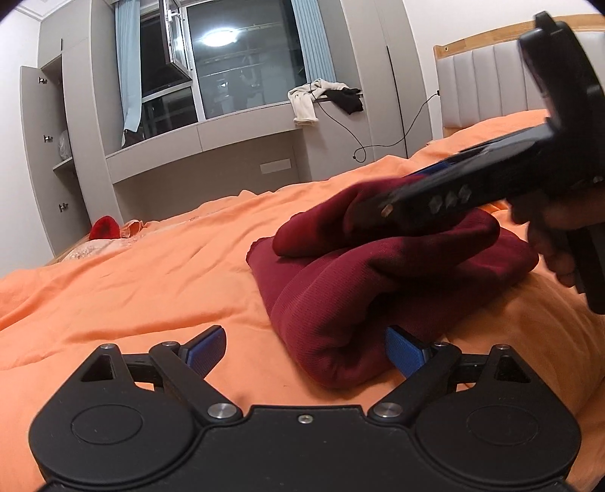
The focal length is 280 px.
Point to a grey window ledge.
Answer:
(212, 139)

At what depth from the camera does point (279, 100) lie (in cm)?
246.1

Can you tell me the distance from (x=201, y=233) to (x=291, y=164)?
2014 millimetres

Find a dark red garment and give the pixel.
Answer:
[382,273]

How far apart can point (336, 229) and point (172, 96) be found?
9.071 feet

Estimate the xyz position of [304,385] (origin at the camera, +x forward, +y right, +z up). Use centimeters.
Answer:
(17.7, -0.3, -8.3)

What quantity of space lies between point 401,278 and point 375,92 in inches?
82.29

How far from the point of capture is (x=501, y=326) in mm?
175

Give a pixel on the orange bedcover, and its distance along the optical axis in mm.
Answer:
(132, 280), 430 mm

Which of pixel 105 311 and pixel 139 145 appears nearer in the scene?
pixel 105 311

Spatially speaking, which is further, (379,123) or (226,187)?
(226,187)

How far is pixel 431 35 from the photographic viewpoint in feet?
4.772

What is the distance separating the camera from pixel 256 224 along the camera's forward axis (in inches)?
20.24

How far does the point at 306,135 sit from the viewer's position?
1818 mm

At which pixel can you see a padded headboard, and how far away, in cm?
(483, 83), 100.6 cm

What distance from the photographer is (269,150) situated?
233.3 centimetres

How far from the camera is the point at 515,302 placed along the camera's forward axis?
0.622 feet

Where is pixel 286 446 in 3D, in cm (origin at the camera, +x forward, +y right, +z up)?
(5.1, -0.5, -3.9)

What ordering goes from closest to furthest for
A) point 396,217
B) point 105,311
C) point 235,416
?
point 235,416 < point 396,217 < point 105,311

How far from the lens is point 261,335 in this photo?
235 mm

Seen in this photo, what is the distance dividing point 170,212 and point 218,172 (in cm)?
56.9
